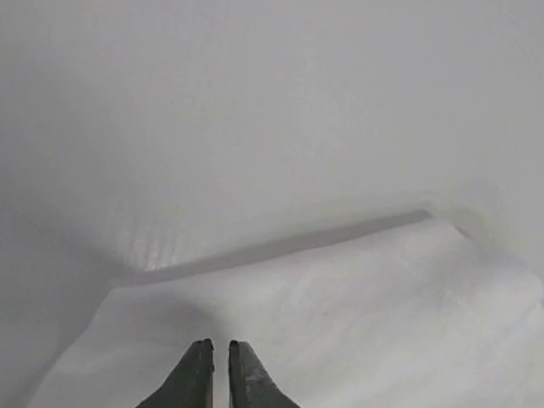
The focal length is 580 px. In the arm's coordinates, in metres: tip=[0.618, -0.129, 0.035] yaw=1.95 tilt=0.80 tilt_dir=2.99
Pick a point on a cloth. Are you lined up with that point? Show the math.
Cloth: at (414, 336)
Going straight down, the gripper lands at: (193, 336)
Error right in the picture: about 0.081 m
Error up in the picture: about -0.011 m
Picture right, in the arm's axes = (cos(yaw), sin(yaw)) = (cos(1.95), sin(1.95)) = (-0.370, 0.929)
Picture up, in the arm's axes = (-sin(yaw), cos(yaw)) = (-0.929, -0.370)
Move = error right * picture right + error up * picture up = 0.081 * (-0.370, 0.929) + (-0.011) * (-0.929, -0.370) = (-0.020, 0.079) m
New position = tip + move = (0.618, -0.129) + (-0.020, 0.079) = (0.598, -0.050) m
Distance to move = sqrt((-0.020)^2 + 0.079^2) = 0.081 m
Lined up (within 0.02 m)? 0.081 >= 0.02, so no
